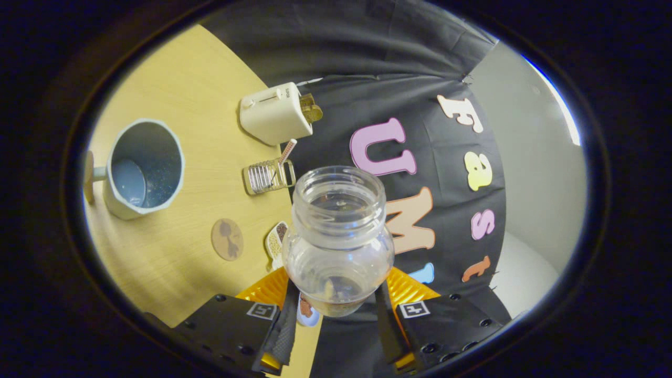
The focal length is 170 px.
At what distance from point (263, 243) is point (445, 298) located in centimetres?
40.3

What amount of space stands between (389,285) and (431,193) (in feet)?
2.693

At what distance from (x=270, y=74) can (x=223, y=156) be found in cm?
70.2

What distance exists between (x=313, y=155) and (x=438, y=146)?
667 mm

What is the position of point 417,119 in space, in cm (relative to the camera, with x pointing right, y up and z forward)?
(42.6, 47.8, 79.7)

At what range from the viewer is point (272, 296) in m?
0.082

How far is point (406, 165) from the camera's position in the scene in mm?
794

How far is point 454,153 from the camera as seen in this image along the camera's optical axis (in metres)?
0.789

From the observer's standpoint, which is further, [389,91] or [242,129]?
[389,91]

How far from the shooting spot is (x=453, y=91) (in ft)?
2.561

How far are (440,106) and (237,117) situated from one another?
3.504ft

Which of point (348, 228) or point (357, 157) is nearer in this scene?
point (348, 228)

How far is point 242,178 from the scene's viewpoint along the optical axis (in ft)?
1.163

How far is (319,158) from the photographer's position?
817 millimetres

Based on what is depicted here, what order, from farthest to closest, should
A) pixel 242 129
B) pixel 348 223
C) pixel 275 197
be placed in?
pixel 275 197 → pixel 242 129 → pixel 348 223

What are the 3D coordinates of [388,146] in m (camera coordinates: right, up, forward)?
(0.241, 0.282, 0.804)

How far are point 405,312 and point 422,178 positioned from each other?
2.762 ft

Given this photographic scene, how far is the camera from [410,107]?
0.798m

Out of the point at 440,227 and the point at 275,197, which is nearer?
the point at 275,197

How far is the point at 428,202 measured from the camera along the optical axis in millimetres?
787

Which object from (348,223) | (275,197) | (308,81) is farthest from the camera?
(308,81)

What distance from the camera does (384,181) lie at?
800mm

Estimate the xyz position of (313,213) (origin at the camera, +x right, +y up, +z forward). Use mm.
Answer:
(-11, -9, 69)
